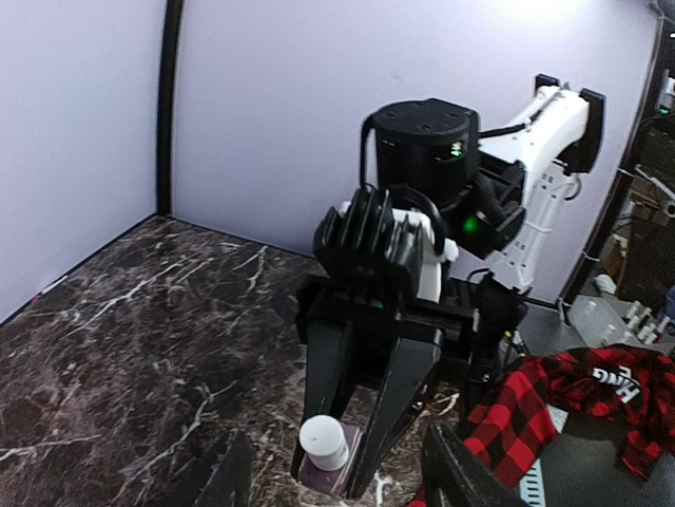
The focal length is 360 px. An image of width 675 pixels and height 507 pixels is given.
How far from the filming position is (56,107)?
0.46m

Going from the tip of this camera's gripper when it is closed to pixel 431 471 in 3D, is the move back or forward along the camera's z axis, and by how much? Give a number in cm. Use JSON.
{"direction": "back", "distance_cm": 2.3}

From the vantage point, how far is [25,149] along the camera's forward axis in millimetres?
425

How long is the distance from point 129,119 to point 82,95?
5.93 inches

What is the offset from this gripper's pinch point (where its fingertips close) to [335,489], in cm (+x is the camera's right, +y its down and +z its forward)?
(0.1, 4.4, 3.9)

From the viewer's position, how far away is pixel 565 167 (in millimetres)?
392

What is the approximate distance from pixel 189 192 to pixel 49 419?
0.65m

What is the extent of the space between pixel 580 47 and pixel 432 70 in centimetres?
30.4

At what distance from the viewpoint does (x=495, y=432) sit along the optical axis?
38.4 centimetres

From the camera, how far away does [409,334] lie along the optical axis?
6.57 inches

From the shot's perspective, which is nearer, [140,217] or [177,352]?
[177,352]

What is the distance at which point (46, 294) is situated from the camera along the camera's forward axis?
1.637 ft

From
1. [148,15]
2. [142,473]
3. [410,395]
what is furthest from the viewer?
[148,15]

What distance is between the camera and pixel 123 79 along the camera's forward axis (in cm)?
59.7

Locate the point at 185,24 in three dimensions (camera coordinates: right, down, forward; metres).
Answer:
(-0.323, -0.517, 0.657)

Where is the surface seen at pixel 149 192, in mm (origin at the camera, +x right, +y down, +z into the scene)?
(-442, -153, 809)

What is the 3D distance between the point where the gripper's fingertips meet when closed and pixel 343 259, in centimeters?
6.2

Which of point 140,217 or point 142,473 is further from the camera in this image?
point 140,217

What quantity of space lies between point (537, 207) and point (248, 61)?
0.61 m

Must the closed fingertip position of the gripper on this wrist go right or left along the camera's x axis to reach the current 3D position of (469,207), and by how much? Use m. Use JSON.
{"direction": "right", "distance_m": 0.100}

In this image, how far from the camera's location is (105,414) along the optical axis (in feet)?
1.17

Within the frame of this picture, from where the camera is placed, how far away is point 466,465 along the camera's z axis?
0.07 m

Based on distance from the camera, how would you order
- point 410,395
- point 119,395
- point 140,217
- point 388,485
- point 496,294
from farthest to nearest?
point 140,217 → point 496,294 → point 119,395 → point 388,485 → point 410,395

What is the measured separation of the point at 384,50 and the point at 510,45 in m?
0.24

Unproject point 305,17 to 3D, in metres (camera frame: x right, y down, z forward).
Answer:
(-0.046, -0.463, 0.602)

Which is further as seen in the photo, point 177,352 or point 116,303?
point 116,303

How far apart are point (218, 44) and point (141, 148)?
291 mm
